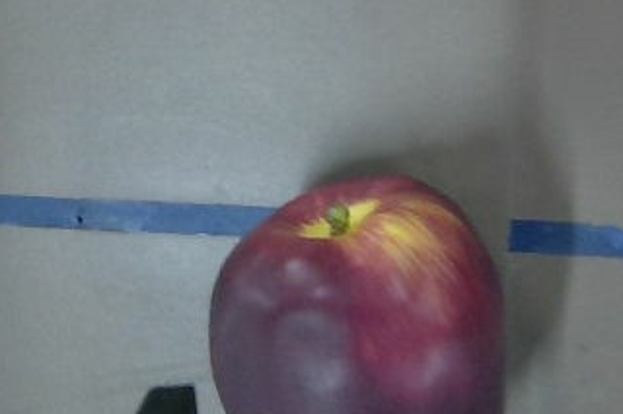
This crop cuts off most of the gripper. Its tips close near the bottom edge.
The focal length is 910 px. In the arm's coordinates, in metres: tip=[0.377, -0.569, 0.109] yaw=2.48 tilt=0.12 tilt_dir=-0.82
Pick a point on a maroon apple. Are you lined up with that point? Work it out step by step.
Maroon apple: at (355, 308)
Going straight down, the gripper lands at: (479, 293)
Offset right in the image ~ -0.029 m
Offset up in the image ~ -0.002 m
Image right, in the arm's axes = (cos(yaw), sin(yaw)) = (cos(2.48), sin(2.48)) = (-0.789, 0.614)
Image up, in the arm's axes = (-sin(yaw), cos(yaw)) = (-0.614, -0.789)
Move = offset right * image right + offset up * image up = -0.029 * (-0.789, 0.614) + (-0.002) * (-0.614, -0.789) = (0.024, -0.016) m
Target = tip + move = (0.377, -0.569) + (0.024, -0.016) = (0.401, -0.585) m
Length of the move = sqrt(0.024**2 + (-0.016)**2) = 0.029 m
Lined up (within 0.02 m)? 0.029 >= 0.02, so no
